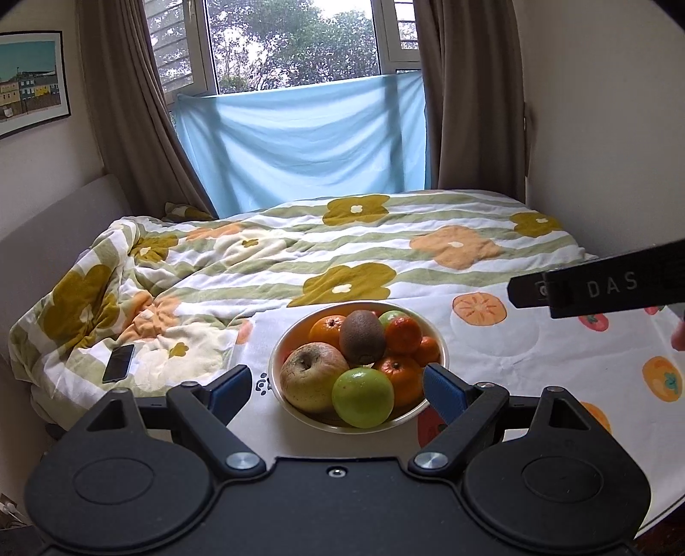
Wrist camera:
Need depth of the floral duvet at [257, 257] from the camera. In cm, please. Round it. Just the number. 105
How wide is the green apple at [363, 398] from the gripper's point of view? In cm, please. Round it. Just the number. 5
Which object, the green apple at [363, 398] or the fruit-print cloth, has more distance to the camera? fruit-print cloth
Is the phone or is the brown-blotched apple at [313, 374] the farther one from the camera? phone
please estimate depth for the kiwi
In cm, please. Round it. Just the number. 32
